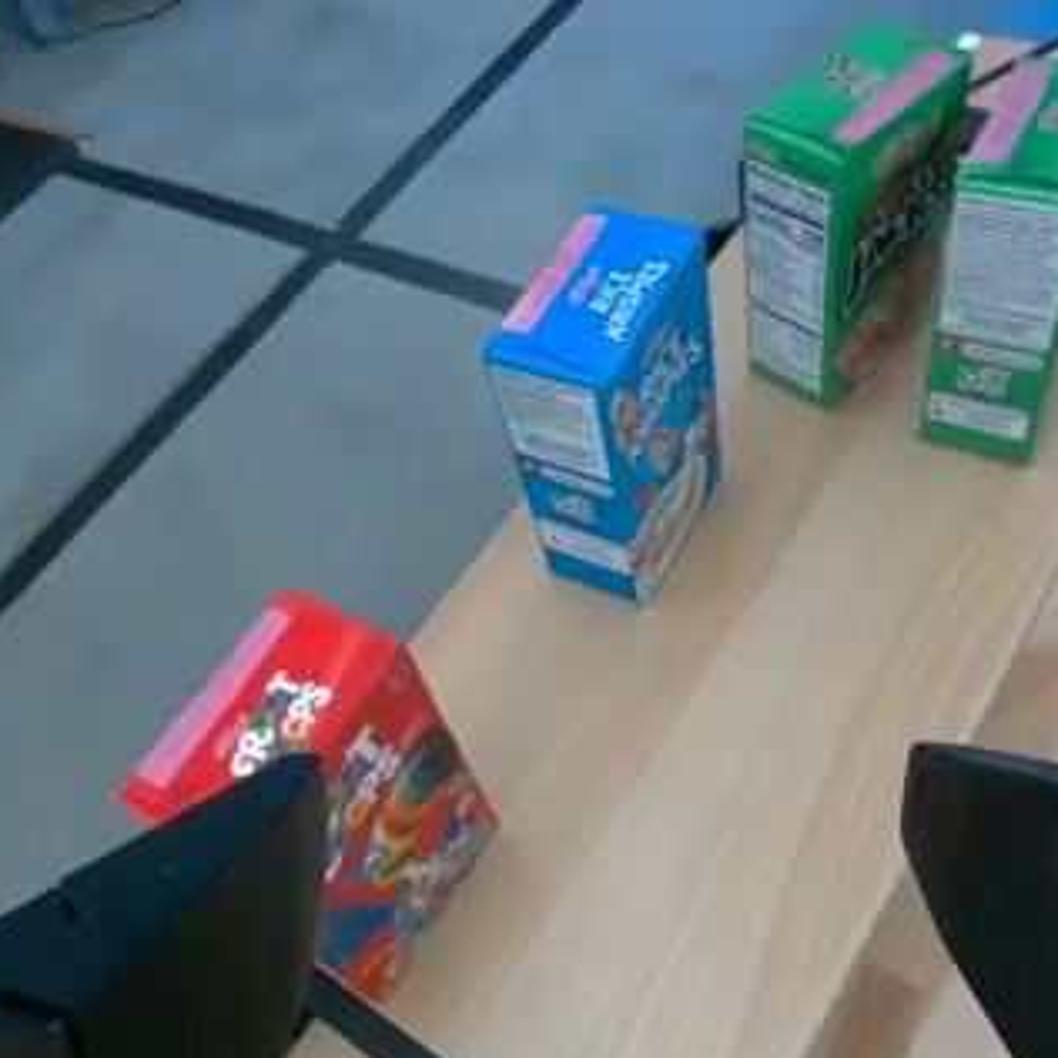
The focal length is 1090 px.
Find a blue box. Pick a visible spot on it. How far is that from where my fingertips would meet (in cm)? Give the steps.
Where the fingertips would meet: pixel (614, 802), depth ≈ 11.0 cm
Blue box: pixel (604, 373), depth ≈ 31.9 cm
Ahead = object depth - fingertip depth = 31.9 - 11.0 = 20.9 cm
Right of the fingertips ≈ 1.7 cm
Down from the fingertips ≈ -9.0 cm
Distance = √(ahead² + right² + down²) = √(20.9² + 1.7² + (-9.0)²) = 22.8 cm
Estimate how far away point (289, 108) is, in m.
2.552
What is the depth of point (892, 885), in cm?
34.0
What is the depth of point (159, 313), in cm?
222.4
